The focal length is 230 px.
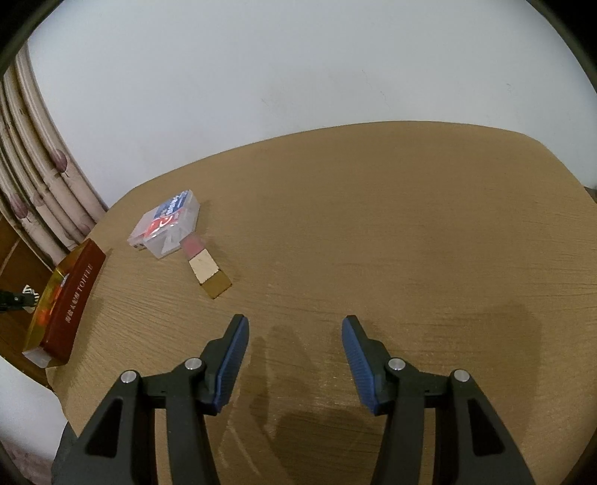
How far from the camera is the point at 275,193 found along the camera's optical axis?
26.8 cm

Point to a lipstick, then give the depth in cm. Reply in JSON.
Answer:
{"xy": [207, 271], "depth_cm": 17.8}

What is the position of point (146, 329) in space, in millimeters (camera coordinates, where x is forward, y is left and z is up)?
(183, 147, -70)

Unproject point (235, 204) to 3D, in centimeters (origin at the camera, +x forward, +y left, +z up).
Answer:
(27.9, 7.7, 6.9)

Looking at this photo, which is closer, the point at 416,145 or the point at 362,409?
the point at 362,409

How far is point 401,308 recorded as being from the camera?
0.433 feet

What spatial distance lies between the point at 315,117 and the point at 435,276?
15.20 inches

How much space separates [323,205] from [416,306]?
0.13 metres

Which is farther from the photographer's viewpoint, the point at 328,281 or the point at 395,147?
the point at 395,147

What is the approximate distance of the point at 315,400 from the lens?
0.362 feet

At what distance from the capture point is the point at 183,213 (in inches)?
9.68

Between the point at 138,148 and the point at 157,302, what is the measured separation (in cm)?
57.5

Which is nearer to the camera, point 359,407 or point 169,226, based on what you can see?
point 359,407

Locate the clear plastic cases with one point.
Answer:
[166,231]

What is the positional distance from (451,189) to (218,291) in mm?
243

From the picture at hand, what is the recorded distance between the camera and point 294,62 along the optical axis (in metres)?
0.30

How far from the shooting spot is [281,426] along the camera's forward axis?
0.341ft

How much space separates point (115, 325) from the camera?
20.1cm

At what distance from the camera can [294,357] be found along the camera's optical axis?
133 mm
